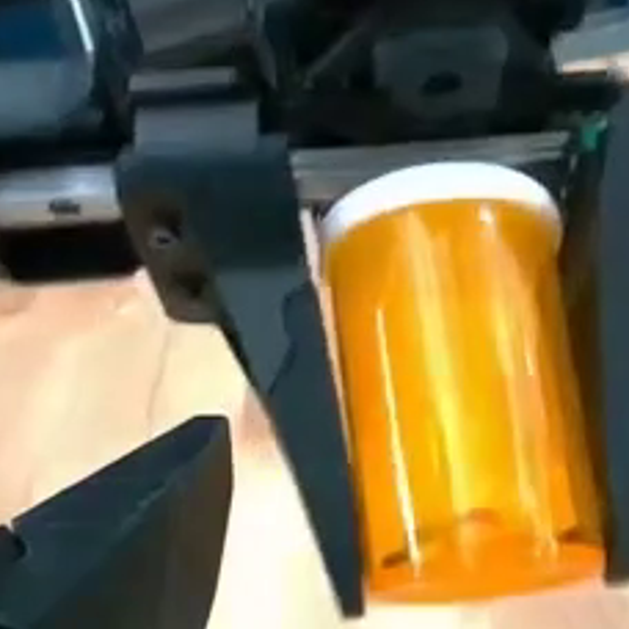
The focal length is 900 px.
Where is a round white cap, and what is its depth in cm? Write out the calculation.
Pixel: (459, 177)
Edges: (329, 209), (543, 189)
Span in the image = √((543 − 329)² + (209 − 189)²) = 215 px
True span ≈ 4.1 cm
Distance from the camera = focal length × true span / span in the image = 900 × 4.1 / 215 = 17.2 cm
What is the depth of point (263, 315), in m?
0.158
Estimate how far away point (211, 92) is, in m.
0.166
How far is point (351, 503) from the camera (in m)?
0.150
